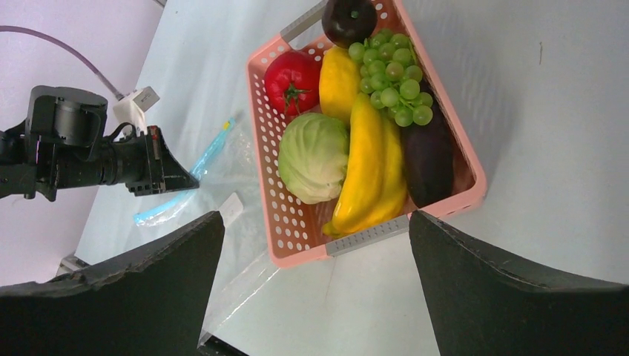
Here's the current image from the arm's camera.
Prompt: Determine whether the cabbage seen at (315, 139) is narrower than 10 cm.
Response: Yep

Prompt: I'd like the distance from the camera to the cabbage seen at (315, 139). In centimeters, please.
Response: 32.4 cm

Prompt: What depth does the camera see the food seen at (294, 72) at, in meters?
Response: 0.399 m

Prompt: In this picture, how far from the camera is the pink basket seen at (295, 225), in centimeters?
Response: 36.8 cm

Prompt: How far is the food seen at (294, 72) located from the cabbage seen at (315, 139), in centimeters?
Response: 12.2 cm

